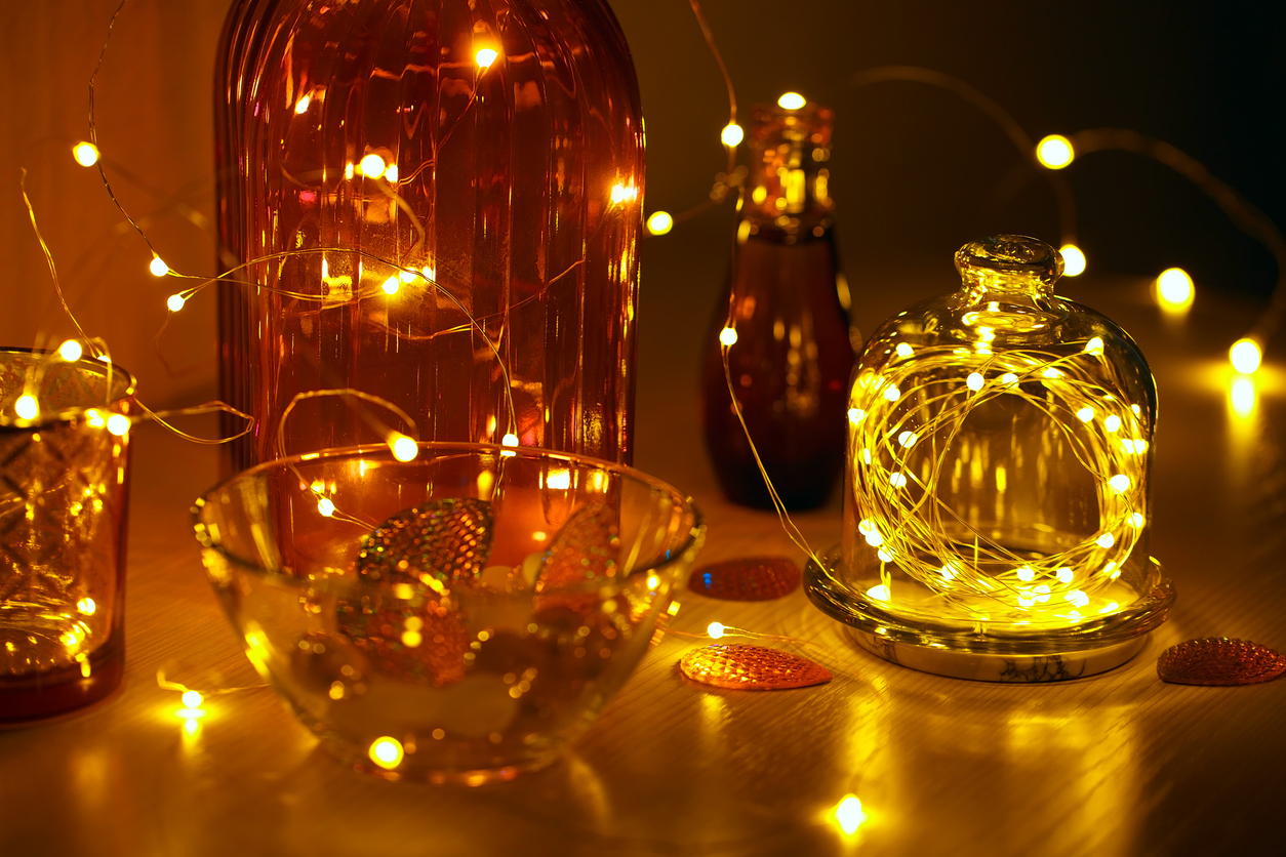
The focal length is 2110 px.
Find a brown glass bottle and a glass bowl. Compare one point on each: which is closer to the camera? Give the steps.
Brown glass bottle: at (784, 323), depth ≈ 66.3 cm
Glass bowl: at (448, 598), depth ≈ 45.9 cm
Depths: 45.9 < 66.3
Closer: glass bowl
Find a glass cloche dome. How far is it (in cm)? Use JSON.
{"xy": [997, 482], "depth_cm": 61.4}
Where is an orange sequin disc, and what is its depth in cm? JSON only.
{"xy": [751, 668], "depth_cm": 55.3}
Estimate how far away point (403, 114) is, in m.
0.566
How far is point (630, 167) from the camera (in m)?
0.591
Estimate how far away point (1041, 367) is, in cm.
56.8
